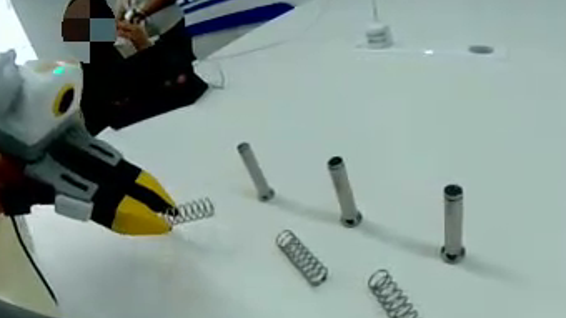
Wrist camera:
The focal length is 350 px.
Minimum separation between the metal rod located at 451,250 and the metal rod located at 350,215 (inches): 2.8
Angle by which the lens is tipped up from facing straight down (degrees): 59
